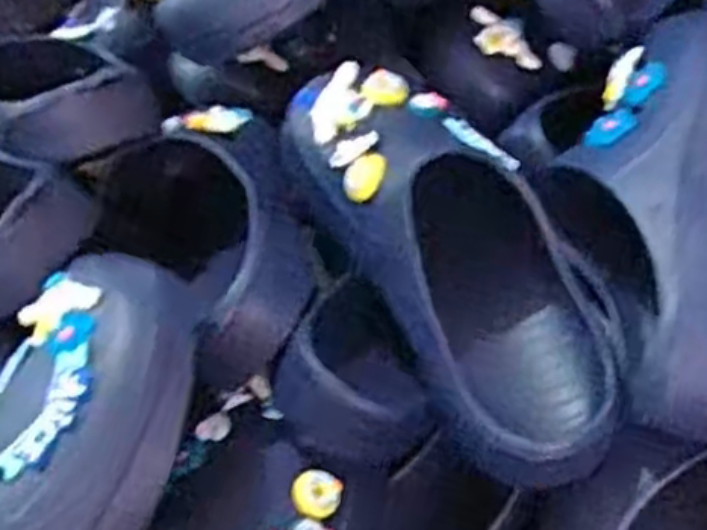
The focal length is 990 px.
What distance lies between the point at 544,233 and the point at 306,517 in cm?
18.7

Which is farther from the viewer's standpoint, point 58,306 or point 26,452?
point 58,306

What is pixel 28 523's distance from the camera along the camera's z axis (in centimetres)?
41.0

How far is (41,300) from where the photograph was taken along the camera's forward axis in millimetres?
488

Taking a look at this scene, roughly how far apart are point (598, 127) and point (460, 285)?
11.5cm

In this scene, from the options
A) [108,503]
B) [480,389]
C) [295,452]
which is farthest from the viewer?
[295,452]

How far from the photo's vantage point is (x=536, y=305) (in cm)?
49.4

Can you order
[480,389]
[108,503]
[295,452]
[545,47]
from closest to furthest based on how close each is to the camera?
[108,503] < [480,389] < [295,452] < [545,47]

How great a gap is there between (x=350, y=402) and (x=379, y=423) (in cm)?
2.0

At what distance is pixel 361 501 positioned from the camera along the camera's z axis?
519 mm

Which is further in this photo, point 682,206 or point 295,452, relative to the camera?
point 295,452

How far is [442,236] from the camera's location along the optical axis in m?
0.482

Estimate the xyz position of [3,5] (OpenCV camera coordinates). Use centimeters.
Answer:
(-30.8, -22.9, 87.3)

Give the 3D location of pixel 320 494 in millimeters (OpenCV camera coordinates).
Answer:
(-17, 118, 508)

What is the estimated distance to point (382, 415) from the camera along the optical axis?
1.704ft

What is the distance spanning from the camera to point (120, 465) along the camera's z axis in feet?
1.402

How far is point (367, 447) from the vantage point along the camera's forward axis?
0.518 metres

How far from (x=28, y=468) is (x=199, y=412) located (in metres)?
0.128

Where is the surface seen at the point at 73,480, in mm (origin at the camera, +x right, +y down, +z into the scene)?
(-118, 91, 419)

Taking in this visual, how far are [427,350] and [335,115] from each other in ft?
0.488

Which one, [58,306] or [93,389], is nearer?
[93,389]

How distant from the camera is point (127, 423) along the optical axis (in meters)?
0.434

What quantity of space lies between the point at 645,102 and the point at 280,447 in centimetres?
26.4
